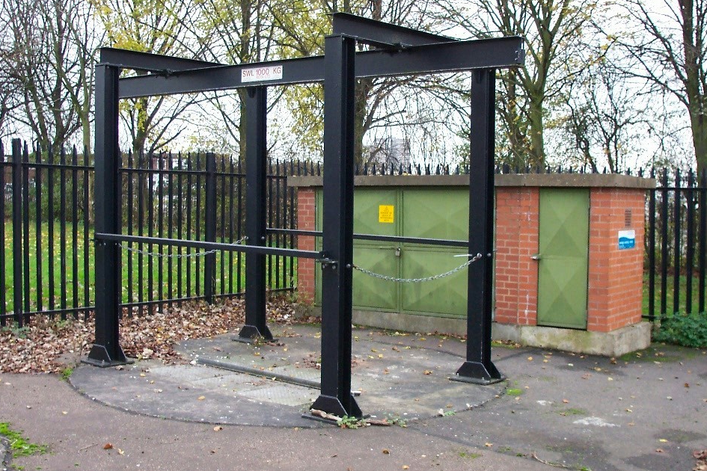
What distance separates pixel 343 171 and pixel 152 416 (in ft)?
7.79

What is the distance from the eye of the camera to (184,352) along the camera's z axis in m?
8.86

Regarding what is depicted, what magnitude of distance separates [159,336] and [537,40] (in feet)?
42.2

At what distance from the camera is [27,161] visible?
30.8 ft

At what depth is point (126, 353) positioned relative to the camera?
8.74m

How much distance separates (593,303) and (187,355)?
4424mm

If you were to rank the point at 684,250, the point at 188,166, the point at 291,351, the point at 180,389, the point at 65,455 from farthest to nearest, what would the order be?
1. the point at 684,250
2. the point at 188,166
3. the point at 291,351
4. the point at 180,389
5. the point at 65,455

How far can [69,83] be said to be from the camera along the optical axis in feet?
81.8

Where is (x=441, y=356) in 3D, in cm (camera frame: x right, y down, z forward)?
(95, 131, 899)

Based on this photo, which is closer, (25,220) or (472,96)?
(472,96)

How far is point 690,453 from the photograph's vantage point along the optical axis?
5.71 meters

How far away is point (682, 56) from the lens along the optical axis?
1677cm

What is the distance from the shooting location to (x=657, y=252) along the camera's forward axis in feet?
53.4

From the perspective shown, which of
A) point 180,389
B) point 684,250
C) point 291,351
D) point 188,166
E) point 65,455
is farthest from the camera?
point 684,250

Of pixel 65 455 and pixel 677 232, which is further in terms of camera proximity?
pixel 677 232

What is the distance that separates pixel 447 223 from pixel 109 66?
14.2ft

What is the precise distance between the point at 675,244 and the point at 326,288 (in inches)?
211

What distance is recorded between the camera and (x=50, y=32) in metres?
24.2

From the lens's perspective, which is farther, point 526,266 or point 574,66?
point 574,66

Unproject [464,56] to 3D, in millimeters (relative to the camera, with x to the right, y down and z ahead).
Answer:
(931, -1496, 6983)

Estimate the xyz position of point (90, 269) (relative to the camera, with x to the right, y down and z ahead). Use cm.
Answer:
(-483, 63, 1531)

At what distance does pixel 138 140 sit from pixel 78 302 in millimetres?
13641

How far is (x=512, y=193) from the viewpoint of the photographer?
31.6ft
